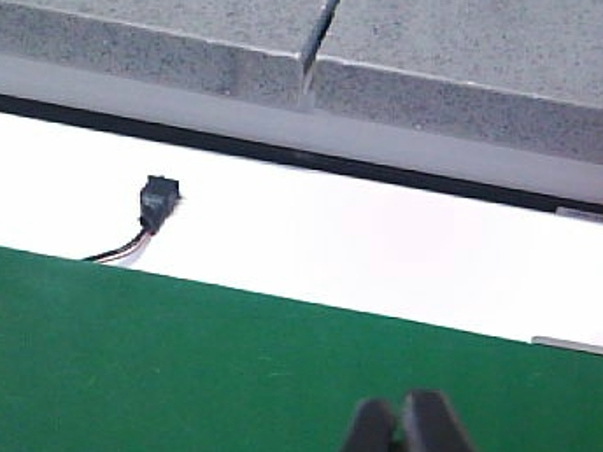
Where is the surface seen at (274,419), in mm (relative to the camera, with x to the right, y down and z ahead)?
(-11, 82, 370)

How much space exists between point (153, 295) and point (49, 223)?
0.540ft

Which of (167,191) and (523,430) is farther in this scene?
(167,191)

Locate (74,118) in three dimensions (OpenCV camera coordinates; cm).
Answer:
(-16.0, -7.7, 63.9)

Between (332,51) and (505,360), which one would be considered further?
(332,51)

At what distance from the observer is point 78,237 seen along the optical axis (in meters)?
0.546

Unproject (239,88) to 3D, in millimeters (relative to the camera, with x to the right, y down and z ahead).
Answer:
(-39, -87, 555)

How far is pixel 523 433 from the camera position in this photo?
1.200 feet

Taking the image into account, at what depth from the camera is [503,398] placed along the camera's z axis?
37.8 cm

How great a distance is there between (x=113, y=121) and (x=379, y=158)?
0.629ft

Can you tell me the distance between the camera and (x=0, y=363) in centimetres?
39.0

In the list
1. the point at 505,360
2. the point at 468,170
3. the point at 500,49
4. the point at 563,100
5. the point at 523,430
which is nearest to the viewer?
the point at 523,430

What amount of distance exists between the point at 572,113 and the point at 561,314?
0.121 meters

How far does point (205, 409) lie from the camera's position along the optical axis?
14.72 inches

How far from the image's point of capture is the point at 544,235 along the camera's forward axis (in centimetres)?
55.4

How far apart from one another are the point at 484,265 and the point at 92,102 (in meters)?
0.297

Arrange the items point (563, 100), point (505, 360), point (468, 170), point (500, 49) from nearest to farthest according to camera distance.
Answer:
point (505, 360), point (563, 100), point (500, 49), point (468, 170)

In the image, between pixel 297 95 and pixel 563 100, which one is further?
pixel 297 95

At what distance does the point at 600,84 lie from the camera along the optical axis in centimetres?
51.4

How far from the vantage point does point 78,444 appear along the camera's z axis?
0.362m

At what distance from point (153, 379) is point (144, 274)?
0.204ft

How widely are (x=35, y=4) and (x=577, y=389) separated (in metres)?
0.396

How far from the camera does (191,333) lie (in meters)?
0.401
